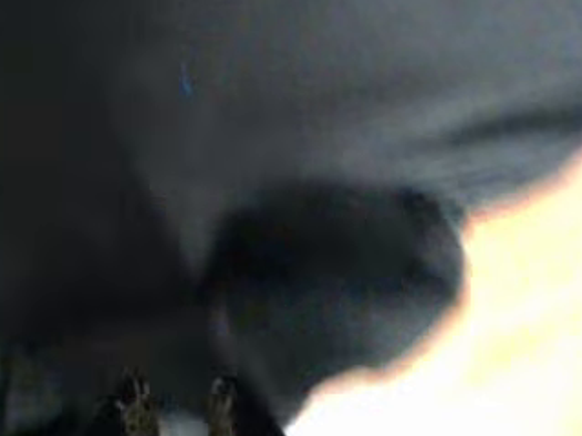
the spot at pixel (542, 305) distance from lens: 0.15 meters
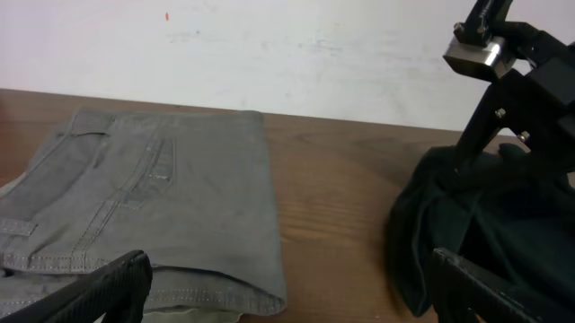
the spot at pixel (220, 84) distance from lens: 0.56 meters
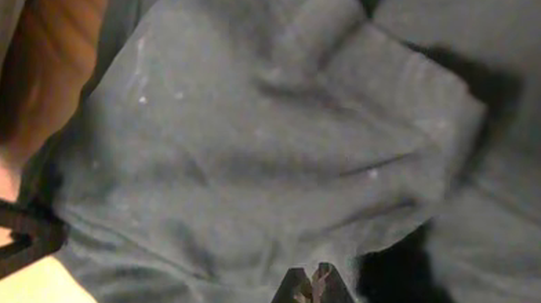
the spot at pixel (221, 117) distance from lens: 0.18 meters
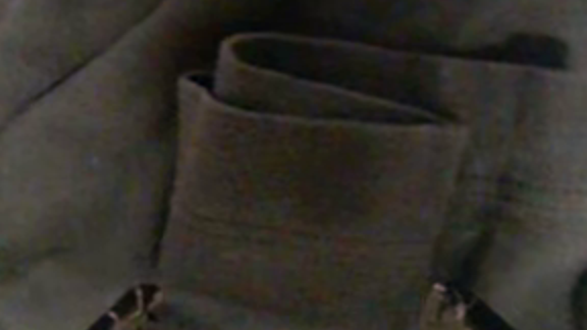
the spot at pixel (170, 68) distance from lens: 0.14 meters
